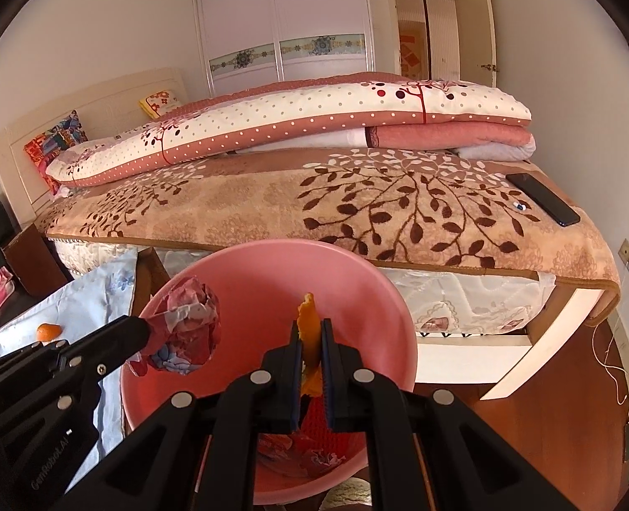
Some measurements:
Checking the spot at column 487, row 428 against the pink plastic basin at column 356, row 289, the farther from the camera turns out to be the pink plastic basin at column 356, row 289.
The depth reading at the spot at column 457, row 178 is 35.7cm.
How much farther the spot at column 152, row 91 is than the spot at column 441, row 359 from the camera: 102.9cm.
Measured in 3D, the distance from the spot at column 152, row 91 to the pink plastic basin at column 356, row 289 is 225.8cm.
